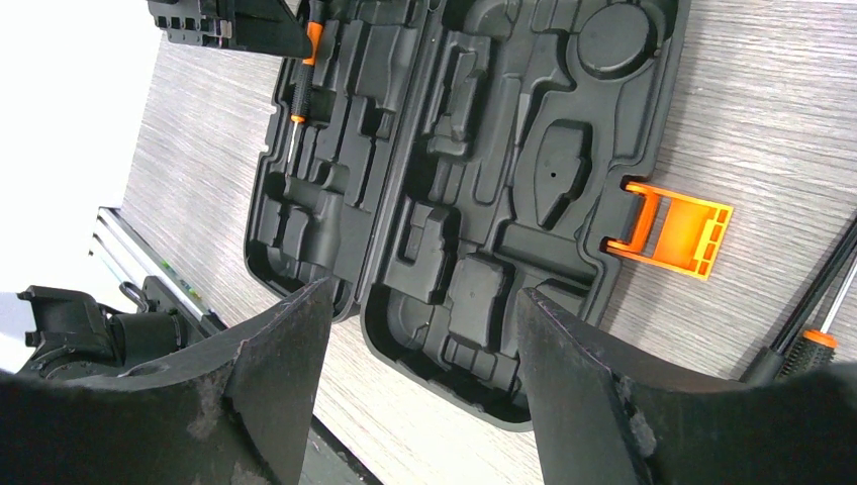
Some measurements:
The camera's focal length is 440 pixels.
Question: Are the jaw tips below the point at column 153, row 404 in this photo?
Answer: No.

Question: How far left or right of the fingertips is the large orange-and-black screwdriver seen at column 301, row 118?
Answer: Roughly 102 mm left.

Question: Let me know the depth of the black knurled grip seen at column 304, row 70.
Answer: It's 352 mm away.

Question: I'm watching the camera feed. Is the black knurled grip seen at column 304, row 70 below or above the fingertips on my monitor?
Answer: The black knurled grip seen at column 304, row 70 appears above the fingertips in the picture.

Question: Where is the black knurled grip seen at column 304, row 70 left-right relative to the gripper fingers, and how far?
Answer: Roughly 100 mm left for the black knurled grip seen at column 304, row 70.

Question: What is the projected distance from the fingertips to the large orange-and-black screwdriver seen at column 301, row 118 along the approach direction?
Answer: Roughly 221 mm.

